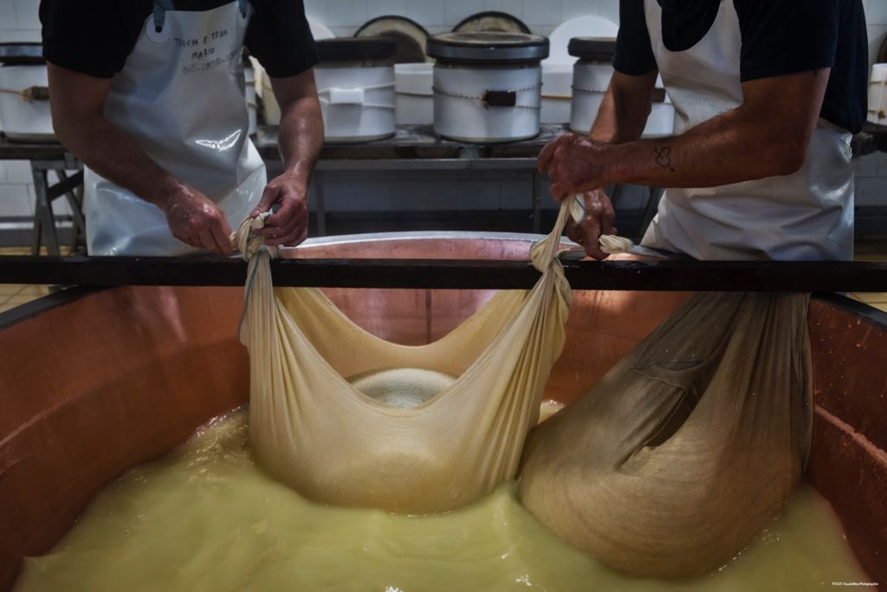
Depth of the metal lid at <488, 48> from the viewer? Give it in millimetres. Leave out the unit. 3142
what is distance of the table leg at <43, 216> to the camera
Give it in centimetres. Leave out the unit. 344.4
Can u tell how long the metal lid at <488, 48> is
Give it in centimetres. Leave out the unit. 34.7
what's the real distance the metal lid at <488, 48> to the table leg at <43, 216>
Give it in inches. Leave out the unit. 58.7
